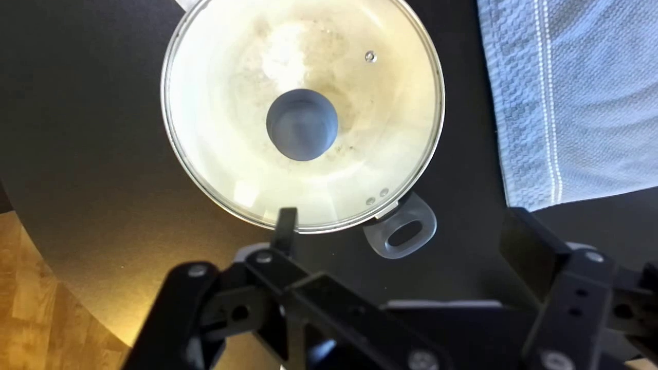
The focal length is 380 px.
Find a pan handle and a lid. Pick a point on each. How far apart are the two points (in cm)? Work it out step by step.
Pan handle: pixel (414, 211), depth ~ 41.3 cm
Lid: pixel (302, 78), depth ~ 40.8 cm
Difference in the image plane ~ 18.9 cm
Depth difference = 41.3 - 40.8 = 0.5 cm
Straight-line distance = sqrt(difference in the image plane**2 + depth difference**2) = sqrt(18.9**2 + 0.5**2) = 18.9 cm
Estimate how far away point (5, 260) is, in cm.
155.8
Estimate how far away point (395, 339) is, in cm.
7.5
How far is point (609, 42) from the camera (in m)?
0.403
